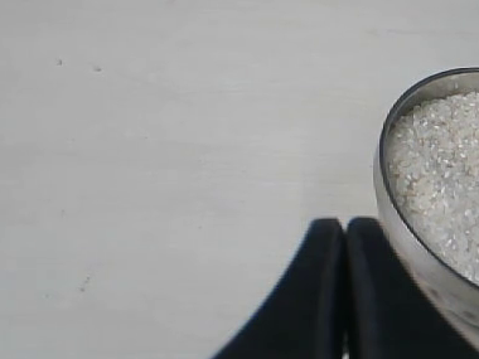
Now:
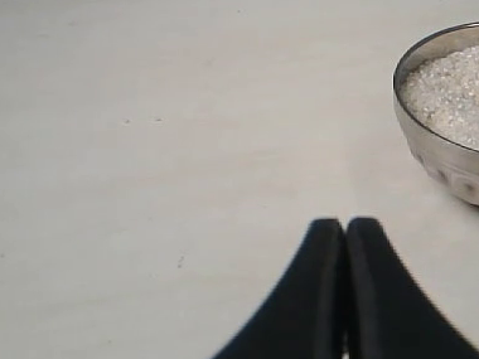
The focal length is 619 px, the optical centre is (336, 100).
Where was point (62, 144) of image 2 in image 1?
out of view
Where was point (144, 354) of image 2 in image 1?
out of view
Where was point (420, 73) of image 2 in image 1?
[412, 118]
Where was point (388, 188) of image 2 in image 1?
hidden
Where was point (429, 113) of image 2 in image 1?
[410, 182]
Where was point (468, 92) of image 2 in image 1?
[460, 152]
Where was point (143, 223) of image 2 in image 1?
[50, 218]
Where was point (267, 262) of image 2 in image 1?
[186, 309]
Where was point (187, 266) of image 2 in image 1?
[91, 292]
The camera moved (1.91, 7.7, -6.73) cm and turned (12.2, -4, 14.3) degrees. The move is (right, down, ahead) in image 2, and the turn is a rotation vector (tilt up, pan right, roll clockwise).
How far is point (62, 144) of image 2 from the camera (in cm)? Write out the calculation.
In image 1: out of view, so can't triangulate
Depth by eye ≈ 41.1 cm
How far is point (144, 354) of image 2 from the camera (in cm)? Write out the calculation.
In image 1: out of view, so can't triangulate
Depth by eye ≈ 28.3 cm
